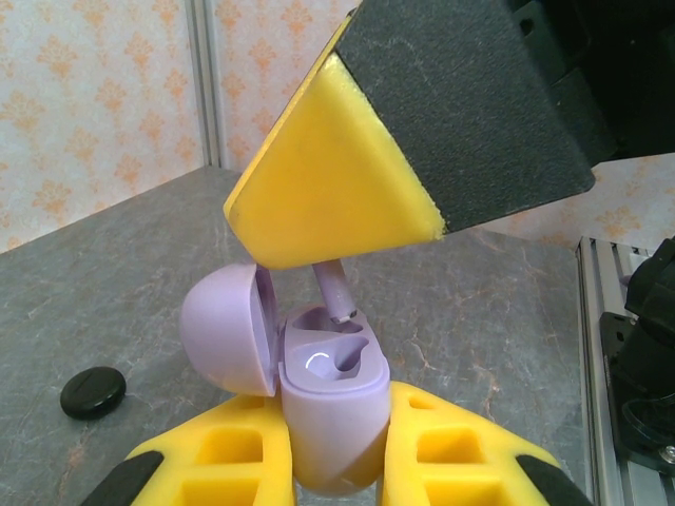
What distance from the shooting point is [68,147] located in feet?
2.046

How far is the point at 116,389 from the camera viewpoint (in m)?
0.348

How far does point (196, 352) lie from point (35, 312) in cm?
48.6

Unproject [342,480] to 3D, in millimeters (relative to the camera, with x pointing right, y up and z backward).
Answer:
(2, -42, -76)

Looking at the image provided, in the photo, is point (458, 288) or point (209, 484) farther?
point (458, 288)

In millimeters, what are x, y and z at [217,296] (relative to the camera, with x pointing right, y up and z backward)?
(-21, -8, -75)

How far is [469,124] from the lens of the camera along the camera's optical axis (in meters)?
0.069

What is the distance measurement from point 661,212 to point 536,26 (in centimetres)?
68.6

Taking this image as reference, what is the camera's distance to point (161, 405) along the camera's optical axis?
357mm

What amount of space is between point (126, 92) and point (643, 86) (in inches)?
30.38

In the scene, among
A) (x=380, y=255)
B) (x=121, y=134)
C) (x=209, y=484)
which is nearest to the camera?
(x=209, y=484)

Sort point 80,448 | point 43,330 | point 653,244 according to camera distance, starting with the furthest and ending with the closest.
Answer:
point 653,244
point 43,330
point 80,448

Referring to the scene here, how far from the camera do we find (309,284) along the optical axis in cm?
52.0

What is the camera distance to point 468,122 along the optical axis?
6.9 centimetres

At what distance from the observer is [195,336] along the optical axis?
74 mm

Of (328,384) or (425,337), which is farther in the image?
(425,337)

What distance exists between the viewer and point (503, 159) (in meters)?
0.071

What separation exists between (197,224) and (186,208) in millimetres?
65

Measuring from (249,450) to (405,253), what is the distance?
53.4 cm

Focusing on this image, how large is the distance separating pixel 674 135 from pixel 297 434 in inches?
3.60

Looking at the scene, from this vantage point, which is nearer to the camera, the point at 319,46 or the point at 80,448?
the point at 80,448

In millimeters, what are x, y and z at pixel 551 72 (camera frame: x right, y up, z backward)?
(42, 35, -79)

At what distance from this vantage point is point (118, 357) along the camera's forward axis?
0.402 meters
